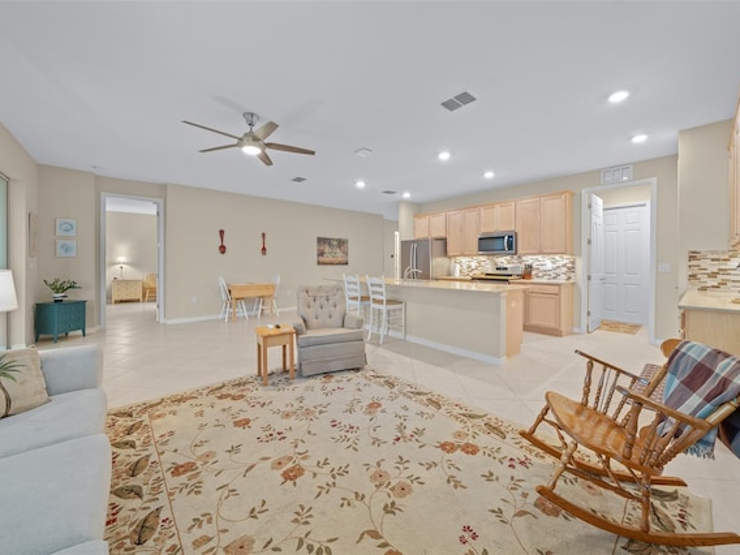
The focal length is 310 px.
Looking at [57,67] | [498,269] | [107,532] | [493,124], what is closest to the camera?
[107,532]

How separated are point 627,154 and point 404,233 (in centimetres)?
447

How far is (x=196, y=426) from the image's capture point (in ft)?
7.44

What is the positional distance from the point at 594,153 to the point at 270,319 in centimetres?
630

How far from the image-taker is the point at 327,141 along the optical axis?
156 inches

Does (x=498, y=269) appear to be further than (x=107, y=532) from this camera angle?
Yes

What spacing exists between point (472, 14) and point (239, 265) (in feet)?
21.2

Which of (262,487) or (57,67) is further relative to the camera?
(57,67)

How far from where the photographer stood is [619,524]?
1364 millimetres

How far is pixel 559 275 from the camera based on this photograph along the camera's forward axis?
5.56 meters

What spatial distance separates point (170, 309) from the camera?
20.2ft

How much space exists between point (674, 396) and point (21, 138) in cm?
679

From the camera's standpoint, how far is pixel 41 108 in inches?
126

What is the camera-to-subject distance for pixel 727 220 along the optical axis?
3.29 metres

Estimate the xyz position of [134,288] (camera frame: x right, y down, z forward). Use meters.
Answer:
(-7.20, 0.35, 9.47)

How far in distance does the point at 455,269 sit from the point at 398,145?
154 inches

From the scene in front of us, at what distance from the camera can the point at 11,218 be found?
159 inches

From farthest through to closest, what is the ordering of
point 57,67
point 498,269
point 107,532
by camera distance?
point 498,269 → point 57,67 → point 107,532

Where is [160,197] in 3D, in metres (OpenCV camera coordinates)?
(-4.13, -1.58, 6.11)

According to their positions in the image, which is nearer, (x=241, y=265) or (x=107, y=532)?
(x=107, y=532)

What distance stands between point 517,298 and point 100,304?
7010 millimetres

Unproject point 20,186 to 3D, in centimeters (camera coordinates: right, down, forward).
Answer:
(-466, -120, 413)

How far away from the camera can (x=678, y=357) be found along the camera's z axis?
153cm
